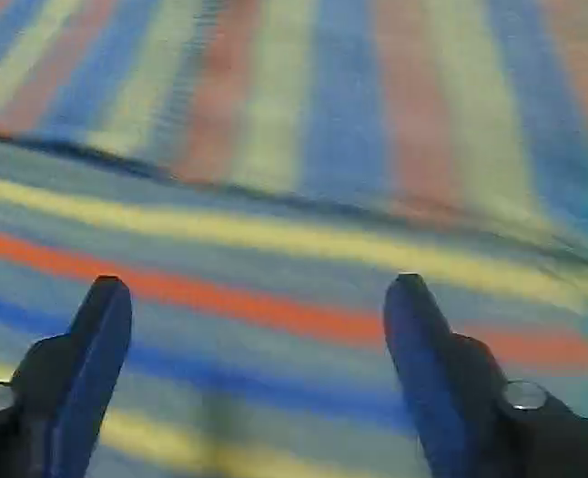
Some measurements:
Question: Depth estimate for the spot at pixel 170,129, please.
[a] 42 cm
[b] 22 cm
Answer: [b]

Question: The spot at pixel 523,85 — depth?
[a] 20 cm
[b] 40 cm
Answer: [a]

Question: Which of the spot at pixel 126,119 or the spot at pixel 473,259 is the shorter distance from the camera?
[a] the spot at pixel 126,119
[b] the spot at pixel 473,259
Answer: [b]

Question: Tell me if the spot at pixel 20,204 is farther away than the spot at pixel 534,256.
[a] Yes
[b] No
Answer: [a]

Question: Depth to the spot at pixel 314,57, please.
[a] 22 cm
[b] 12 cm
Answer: [a]

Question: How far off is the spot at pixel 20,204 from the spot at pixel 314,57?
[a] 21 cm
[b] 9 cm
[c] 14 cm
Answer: [c]

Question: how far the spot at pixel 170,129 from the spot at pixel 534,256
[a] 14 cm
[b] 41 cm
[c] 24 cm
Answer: [a]

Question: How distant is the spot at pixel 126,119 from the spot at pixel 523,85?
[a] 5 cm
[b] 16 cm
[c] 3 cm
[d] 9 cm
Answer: [b]

